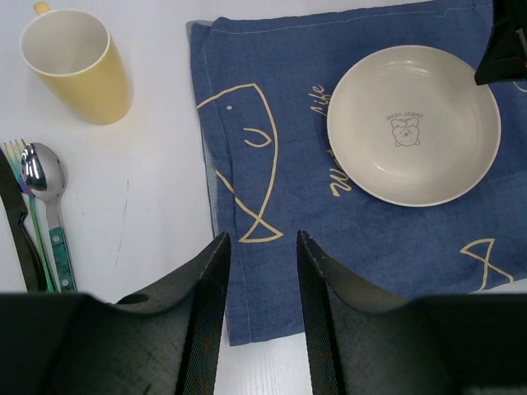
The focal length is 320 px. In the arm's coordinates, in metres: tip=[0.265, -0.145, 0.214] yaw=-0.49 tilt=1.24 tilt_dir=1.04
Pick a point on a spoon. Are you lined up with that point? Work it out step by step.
Spoon: pixel (41, 169)
Going straight down, the gripper lands at: (247, 283)
Offset right in the image: about -0.217 m
Offset up in the image: about 0.113 m
Image right, in the arm's axes = (cos(yaw), sin(yaw)) = (cos(-0.49), sin(-0.49)) = (0.882, -0.471)
Image up, in the arm's axes = (-sin(yaw), cos(yaw)) = (0.471, 0.882)
Move = offset right * image right + offset up * image up = -0.217 * (0.882, -0.471) + 0.113 * (0.471, 0.882) = (-0.138, 0.202) m
Goal = tip + move = (0.265, -0.145) + (-0.138, 0.202) = (0.127, 0.057) m
Distance to move = sqrt((-0.138)^2 + 0.202^2) = 0.245 m
Lined up (within 0.02 m)? 0.245 >= 0.02, so no
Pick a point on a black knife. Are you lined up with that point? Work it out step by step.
Black knife: pixel (15, 207)
Going straight down, the gripper lands at: (247, 283)
Offset right in the image: about -0.246 m
Offset up in the image: about 0.077 m
Image right, in the arm's axes = (cos(yaw), sin(yaw)) = (cos(-0.49), sin(-0.49)) = (0.882, -0.471)
Image up, in the arm's axes = (-sin(yaw), cos(yaw)) = (0.471, 0.882)
Move = offset right * image right + offset up * image up = -0.246 * (0.882, -0.471) + 0.077 * (0.471, 0.882) = (-0.181, 0.184) m
Goal = tip + move = (0.265, -0.145) + (-0.181, 0.184) = (0.084, 0.039) m
Distance to move = sqrt((-0.181)^2 + 0.184^2) = 0.258 m
Lined up (within 0.02 m)? 0.258 >= 0.02, so no
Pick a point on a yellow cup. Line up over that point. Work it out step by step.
Yellow cup: pixel (68, 47)
Going straight down, the gripper lands at: (247, 283)
Offset right in the image: about -0.192 m
Offset up in the image: about 0.232 m
Image right, in the arm's axes = (cos(yaw), sin(yaw)) = (cos(-0.49), sin(-0.49)) = (0.882, -0.471)
Image up, in the arm's axes = (-sin(yaw), cos(yaw)) = (0.471, 0.882)
Move = offset right * image right + offset up * image up = -0.192 * (0.882, -0.471) + 0.232 * (0.471, 0.882) = (-0.060, 0.295) m
Goal = tip + move = (0.265, -0.145) + (-0.060, 0.295) = (0.205, 0.150) m
Distance to move = sqrt((-0.060)^2 + 0.295^2) = 0.301 m
Lined up before moving (within 0.02 m)? 0.301 >= 0.02, so no
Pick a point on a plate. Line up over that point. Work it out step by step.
Plate: pixel (414, 129)
Going straight down, the gripper lands at: (247, 283)
Offset right in the image: about 0.213 m
Offset up in the image: about 0.192 m
Image right, in the arm's axes = (cos(yaw), sin(yaw)) = (cos(-0.49), sin(-0.49)) = (0.882, -0.471)
Image up, in the arm's axes = (-sin(yaw), cos(yaw)) = (0.471, 0.882)
Move = offset right * image right + offset up * image up = 0.213 * (0.882, -0.471) + 0.192 * (0.471, 0.882) = (0.278, 0.069) m
Goal = tip + move = (0.265, -0.145) + (0.278, 0.069) = (0.543, -0.076) m
Distance to move = sqrt(0.278^2 + 0.069^2) = 0.286 m
Lined up before moving (within 0.02 m)? 0.286 >= 0.02, so no
